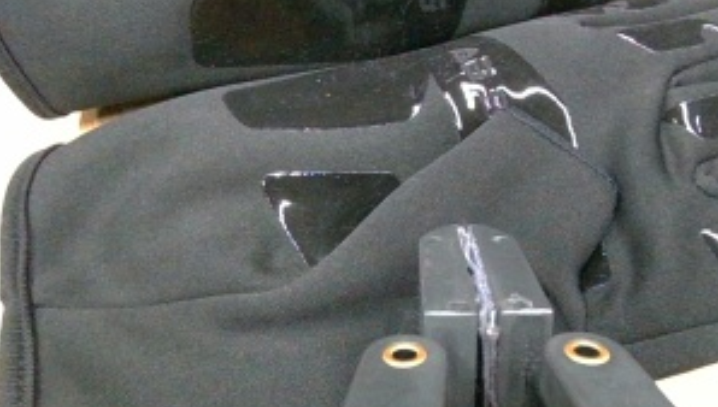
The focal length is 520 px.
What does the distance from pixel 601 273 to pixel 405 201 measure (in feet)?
0.150

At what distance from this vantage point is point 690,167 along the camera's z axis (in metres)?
0.112

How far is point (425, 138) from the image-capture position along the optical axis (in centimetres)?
12.3

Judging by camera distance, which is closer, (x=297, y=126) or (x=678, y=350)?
(x=678, y=350)

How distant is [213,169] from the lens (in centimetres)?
12.5

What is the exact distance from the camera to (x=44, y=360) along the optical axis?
0.112 meters

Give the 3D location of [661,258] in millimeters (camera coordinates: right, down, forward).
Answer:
(64, 12, 104)

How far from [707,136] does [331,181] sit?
8.9 centimetres

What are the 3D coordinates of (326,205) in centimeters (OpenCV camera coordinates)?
(-0.7, 0.1, 12.0)

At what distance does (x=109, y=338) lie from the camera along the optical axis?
0.111 meters

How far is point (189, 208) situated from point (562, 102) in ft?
0.296

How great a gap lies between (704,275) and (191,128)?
12.1 cm

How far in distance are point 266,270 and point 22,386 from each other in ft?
0.170

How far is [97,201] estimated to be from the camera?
126mm

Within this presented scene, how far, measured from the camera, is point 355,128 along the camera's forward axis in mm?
126

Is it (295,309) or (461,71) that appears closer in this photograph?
(295,309)

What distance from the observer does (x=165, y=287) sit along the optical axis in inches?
4.47

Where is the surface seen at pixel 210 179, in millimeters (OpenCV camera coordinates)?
(-33, -5, 124)

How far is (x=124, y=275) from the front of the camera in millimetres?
117

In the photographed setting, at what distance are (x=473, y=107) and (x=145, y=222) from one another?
7.9 centimetres
